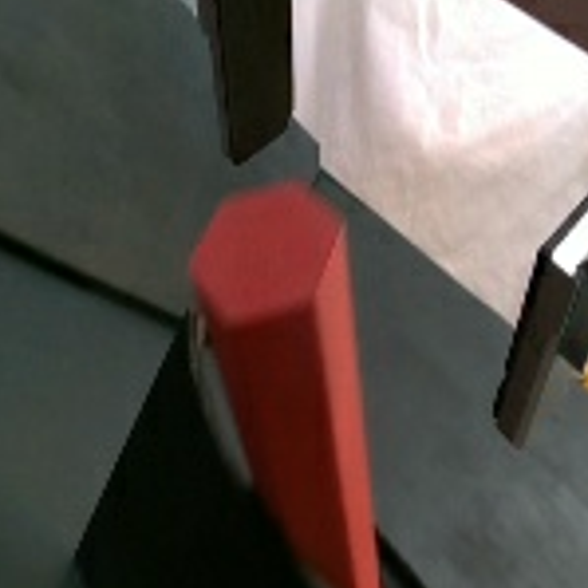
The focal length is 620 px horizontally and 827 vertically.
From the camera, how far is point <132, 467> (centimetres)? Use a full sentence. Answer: From the lens, point <132, 467> is about 19.8cm away.
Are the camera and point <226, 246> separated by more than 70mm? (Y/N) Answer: Y
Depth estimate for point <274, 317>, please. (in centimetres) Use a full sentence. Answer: Looking through the camera, point <274, 317> is about 12.1cm away.
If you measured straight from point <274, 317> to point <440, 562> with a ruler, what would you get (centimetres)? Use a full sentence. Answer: The actual distance between point <274, 317> and point <440, 562> is close to 29.2cm.
